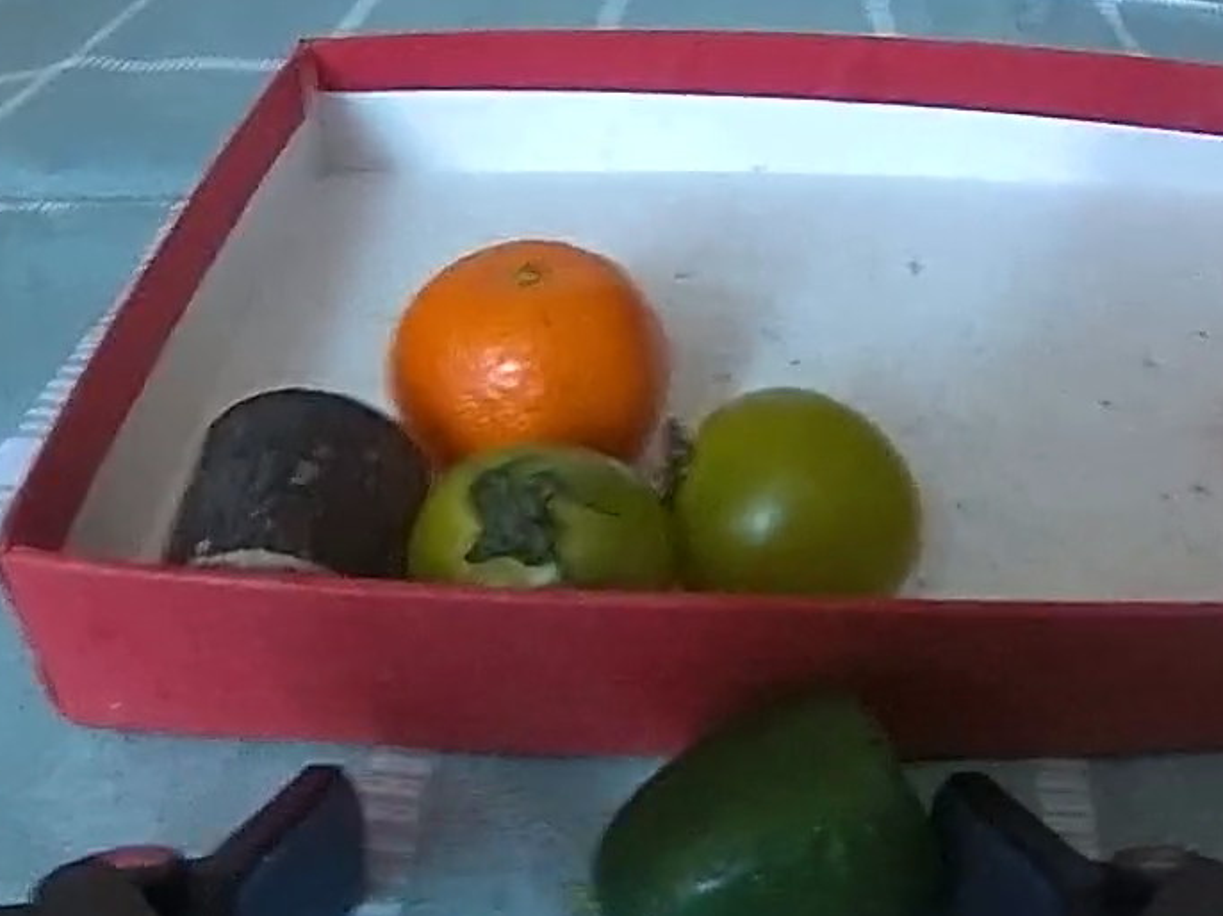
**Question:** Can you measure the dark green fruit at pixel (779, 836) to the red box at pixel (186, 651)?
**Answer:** 7.7cm

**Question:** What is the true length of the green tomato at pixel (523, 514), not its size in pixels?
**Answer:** 3.1cm

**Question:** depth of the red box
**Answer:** 16.0cm

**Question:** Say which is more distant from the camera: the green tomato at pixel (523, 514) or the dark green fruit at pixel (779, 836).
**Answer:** The green tomato

